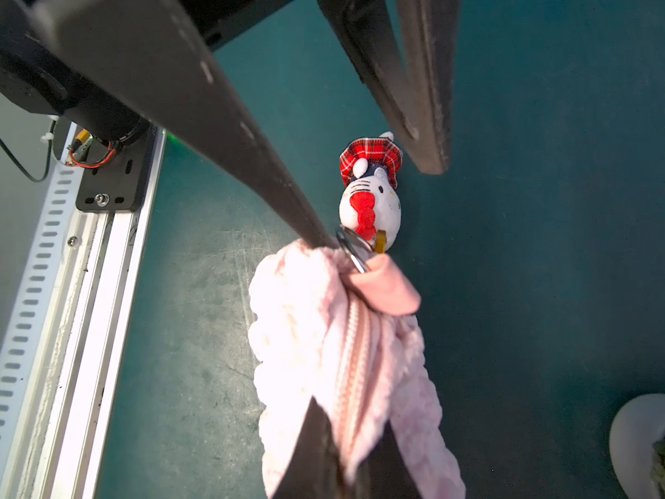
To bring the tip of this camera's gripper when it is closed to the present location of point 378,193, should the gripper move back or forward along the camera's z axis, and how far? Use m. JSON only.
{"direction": "forward", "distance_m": 0.112}

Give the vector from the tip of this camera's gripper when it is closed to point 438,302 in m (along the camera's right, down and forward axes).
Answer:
(0.084, -0.007, 0.140)

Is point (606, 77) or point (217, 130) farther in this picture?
point (606, 77)

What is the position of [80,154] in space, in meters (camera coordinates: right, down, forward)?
(-0.289, -0.101, 0.314)

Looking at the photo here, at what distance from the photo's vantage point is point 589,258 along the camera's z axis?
228 millimetres

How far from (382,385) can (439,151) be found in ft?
0.235

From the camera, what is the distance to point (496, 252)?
23.9 centimetres

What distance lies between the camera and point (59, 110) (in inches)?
9.61

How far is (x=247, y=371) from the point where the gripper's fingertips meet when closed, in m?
0.174

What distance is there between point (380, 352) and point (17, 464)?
36.7 cm

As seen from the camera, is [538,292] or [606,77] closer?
[538,292]

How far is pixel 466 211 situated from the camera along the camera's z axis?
0.817ft

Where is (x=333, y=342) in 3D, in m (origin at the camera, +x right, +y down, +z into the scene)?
(0.000, 0.023, 0.077)

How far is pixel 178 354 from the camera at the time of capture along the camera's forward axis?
256mm

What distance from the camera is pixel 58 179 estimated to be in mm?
318

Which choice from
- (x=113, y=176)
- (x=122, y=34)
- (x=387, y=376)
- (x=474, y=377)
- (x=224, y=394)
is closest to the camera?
(x=122, y=34)

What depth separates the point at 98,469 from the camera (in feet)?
0.795

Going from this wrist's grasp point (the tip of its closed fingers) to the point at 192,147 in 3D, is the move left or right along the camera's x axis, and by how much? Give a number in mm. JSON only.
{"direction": "left", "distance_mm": 35}

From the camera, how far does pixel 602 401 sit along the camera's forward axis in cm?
20.8

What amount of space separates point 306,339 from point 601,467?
10.01 inches

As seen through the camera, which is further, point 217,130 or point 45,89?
point 45,89

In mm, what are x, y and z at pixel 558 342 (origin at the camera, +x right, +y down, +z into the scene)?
(174, 66, 219)

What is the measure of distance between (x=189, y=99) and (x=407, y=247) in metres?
0.218

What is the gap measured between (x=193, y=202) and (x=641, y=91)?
0.438 meters

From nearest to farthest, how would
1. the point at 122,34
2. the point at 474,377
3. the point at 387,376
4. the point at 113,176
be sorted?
the point at 122,34
the point at 387,376
the point at 474,377
the point at 113,176

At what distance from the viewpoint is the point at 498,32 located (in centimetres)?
28.4

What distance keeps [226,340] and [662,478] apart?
1.041 ft
